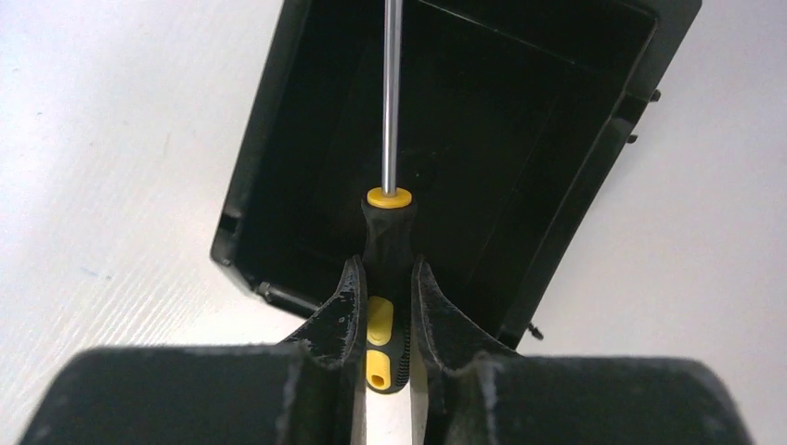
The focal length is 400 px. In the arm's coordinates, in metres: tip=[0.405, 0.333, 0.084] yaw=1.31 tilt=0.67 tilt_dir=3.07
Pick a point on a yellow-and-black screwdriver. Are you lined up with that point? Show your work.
Yellow-and-black screwdriver: at (389, 204)
Going straight down, the gripper lands at: (412, 223)
Gap right in the picture ≈ 0.003 m
Gap up in the picture ≈ 0.029 m
Picture right, in the arm's axes = (cos(yaw), sin(yaw)) = (cos(1.31), sin(1.31)) = (0.258, 0.966)
Picture up, in the arm's axes = (-sin(yaw), cos(yaw)) = (-0.966, 0.258)
Move = gap right × picture right + gap up × picture up = 0.003 × (0.258, 0.966) + 0.029 × (-0.966, 0.258) = (-0.027, 0.010) m
New position = tip + move = (0.405, 0.333) + (-0.027, 0.010) = (0.378, 0.343) m
Distance to move = √((-0.027)² + 0.010²) = 0.029 m
Lined up (within 0.02 m)? 0.029 ≥ 0.02, so no
